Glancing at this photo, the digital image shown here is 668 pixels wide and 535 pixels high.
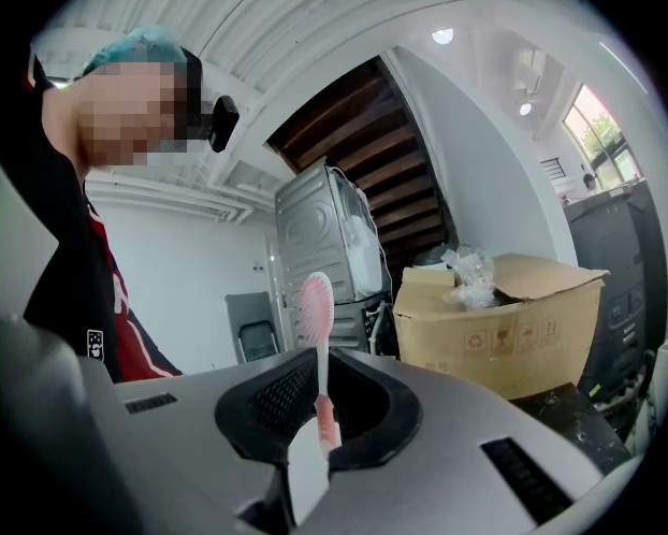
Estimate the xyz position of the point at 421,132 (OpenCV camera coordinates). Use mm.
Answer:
(781, -1188, 1090)

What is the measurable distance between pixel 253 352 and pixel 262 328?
34.0 centimetres

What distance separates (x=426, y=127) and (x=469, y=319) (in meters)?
1.766

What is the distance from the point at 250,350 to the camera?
1.732 metres

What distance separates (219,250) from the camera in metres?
1.918

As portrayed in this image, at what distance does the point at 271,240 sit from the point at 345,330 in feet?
7.559

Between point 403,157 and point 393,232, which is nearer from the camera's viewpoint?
point 403,157

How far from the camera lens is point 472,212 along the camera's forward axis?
1.073m

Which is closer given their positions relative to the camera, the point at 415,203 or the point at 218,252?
the point at 415,203

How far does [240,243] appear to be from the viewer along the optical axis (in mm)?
2187

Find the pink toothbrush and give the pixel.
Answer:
(317, 315)

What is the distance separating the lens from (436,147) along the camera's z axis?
1192mm

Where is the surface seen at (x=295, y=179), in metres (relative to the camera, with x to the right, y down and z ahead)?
(-0.248, -0.574, 0.971)

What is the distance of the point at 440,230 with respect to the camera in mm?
1896

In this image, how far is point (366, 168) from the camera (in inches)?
58.97

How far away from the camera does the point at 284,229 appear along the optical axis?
101.6 centimetres

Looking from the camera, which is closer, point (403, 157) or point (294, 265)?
point (294, 265)

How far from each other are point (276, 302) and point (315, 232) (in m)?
1.853
